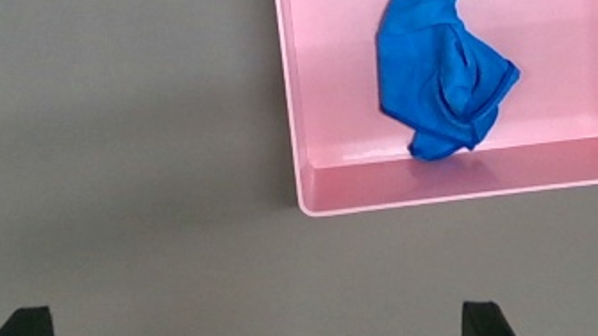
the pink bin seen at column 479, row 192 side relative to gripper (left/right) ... Right
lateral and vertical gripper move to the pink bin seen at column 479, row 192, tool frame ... 6.3 in right, 3.6 in down
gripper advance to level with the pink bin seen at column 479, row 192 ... 15.6 in
